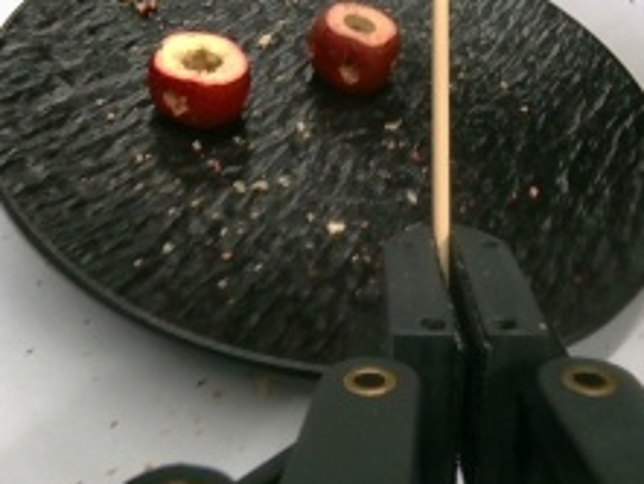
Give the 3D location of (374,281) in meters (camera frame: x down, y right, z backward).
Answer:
(0.010, 0.014, -0.161)

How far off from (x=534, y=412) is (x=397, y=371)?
0.053 feet

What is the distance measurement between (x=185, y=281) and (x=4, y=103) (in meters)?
0.07

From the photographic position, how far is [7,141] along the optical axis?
16.4cm

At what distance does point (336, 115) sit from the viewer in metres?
0.21

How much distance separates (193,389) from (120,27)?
12.6 centimetres

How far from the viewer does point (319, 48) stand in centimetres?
20.7

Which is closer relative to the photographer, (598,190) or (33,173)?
(33,173)

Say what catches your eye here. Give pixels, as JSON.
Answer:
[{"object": "wooden skewer", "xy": [441, 71]}]

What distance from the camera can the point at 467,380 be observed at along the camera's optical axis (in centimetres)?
8.1

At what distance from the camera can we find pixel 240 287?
15.0cm

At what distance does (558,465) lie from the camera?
63mm

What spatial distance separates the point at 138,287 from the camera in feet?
0.46

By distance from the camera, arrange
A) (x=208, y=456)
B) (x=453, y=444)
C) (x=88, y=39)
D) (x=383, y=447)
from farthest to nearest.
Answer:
(x=88, y=39) → (x=208, y=456) → (x=453, y=444) → (x=383, y=447)

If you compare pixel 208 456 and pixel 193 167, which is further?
pixel 193 167

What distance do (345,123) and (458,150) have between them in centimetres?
3.8

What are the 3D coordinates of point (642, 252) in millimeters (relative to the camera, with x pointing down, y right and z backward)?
(3, 88, -167)

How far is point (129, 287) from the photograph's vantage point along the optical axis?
0.14m
